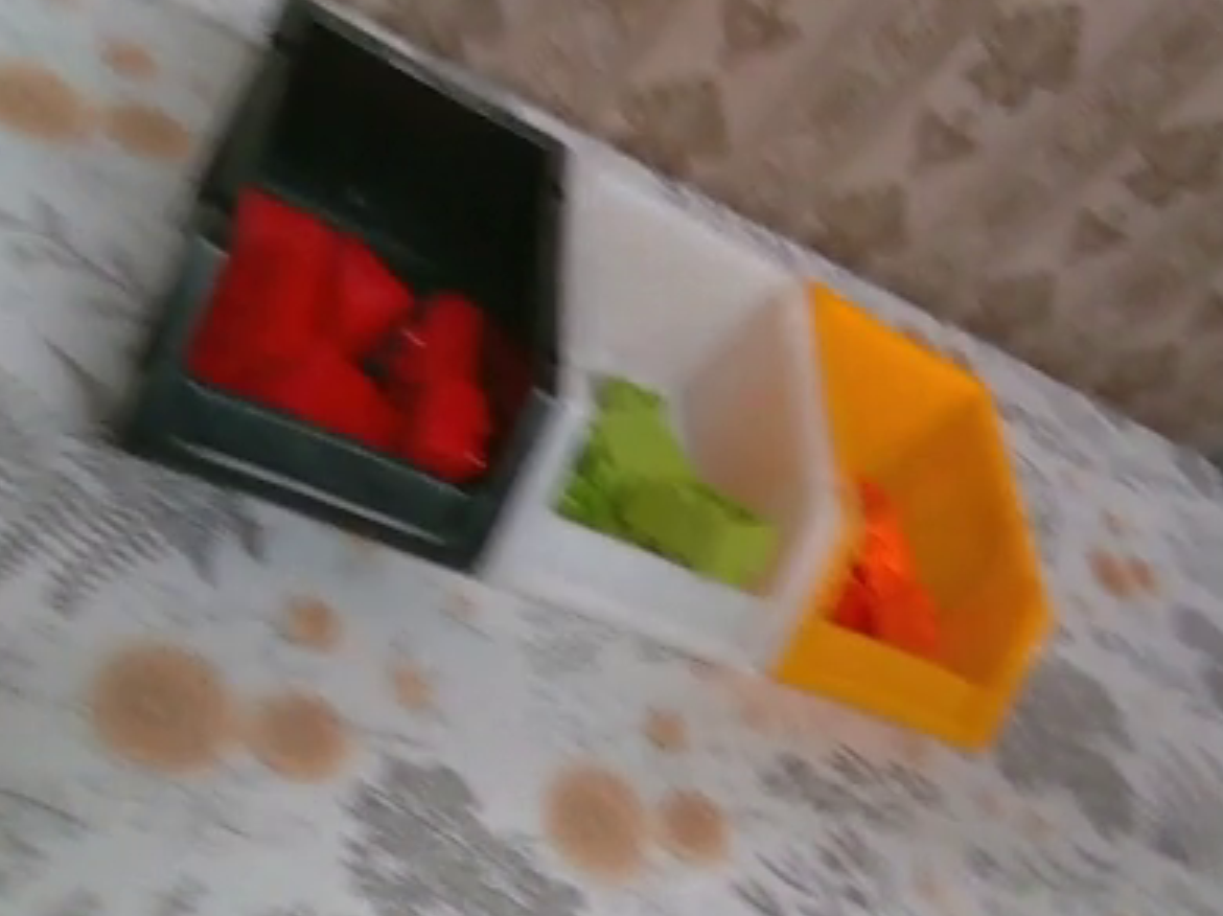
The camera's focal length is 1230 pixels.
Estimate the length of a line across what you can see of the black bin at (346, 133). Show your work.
Physical span ~ 12.3 cm
Edge pixels: (191, 215), (558, 346)
Apparent span = sqrt((558 - 191)**2 + (346 - 215)**2) = 390 px
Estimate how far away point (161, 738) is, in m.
0.342
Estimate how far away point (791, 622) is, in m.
0.458
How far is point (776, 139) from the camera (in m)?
0.684
